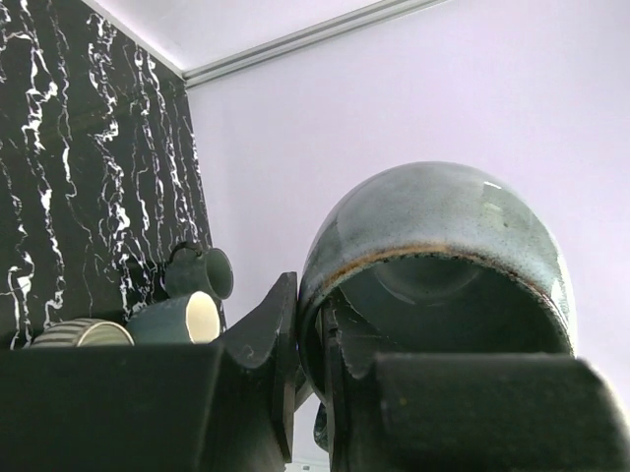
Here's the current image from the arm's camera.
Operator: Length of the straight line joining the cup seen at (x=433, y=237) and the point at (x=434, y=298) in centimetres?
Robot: ~8.1 cm
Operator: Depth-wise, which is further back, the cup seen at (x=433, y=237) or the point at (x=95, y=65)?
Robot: the point at (x=95, y=65)
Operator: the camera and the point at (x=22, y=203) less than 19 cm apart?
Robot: no
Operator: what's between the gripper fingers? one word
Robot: Cup
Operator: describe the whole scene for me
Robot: Several cups are in view, including a striped one, one with a cream interior and a dark green one with a handle. A large pale grey-green cup with a brown-edged rim is up close at the black gripper. There's a black surface with white marble veining on the left and a plain white surface behind.
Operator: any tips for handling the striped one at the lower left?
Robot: Grip gently, avoid knocking it.
